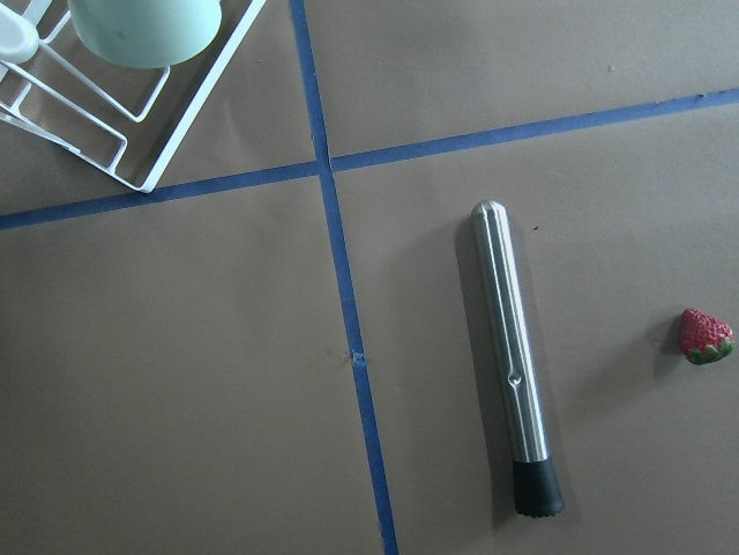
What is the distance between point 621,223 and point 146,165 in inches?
12.94

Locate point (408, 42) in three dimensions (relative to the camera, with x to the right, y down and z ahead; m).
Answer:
(0.026, -0.164, 0.369)

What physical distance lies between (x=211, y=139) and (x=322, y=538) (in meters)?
0.284

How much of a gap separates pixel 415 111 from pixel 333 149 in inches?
2.45

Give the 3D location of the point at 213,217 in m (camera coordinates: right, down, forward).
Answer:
(-0.108, -0.043, 0.369)

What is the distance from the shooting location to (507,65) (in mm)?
369

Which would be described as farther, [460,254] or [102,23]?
[460,254]

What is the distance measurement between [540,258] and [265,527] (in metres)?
0.265

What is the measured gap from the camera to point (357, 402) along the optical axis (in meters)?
0.369

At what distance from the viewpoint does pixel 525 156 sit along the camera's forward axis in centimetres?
37.0

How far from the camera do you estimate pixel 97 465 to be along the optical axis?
368mm

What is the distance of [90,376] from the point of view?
368 mm

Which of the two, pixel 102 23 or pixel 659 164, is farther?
pixel 659 164

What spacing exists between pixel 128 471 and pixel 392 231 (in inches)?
9.61

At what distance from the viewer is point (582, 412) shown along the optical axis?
0.369 m

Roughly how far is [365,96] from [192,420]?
252 millimetres

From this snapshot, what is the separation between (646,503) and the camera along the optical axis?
369mm

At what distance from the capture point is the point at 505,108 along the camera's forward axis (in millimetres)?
369

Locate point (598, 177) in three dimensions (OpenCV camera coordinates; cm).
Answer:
(15.7, -7.1, 37.0)

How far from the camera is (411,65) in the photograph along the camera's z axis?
36.9 cm

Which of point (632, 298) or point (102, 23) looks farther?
point (632, 298)
